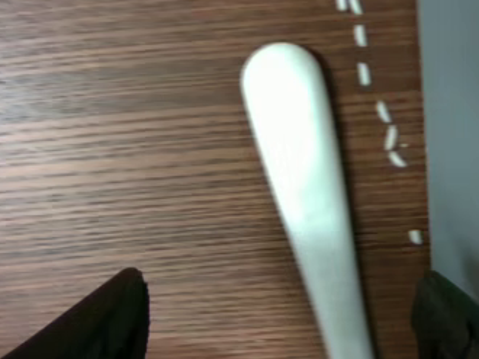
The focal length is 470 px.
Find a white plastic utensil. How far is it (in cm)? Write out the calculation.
Pixel: (286, 99)
Edge pixels: (283, 222), (347, 206)
Span in the image = sqrt((347 - 283)^2 + (222 - 206)^2) = 66 px
True span ≈ 1.9 cm
Distance = focal length * true span / span in the image = 470 * 1.9 / 66 = 13.5 cm
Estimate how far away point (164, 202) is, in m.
0.14
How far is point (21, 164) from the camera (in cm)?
13.8
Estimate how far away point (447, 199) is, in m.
0.14
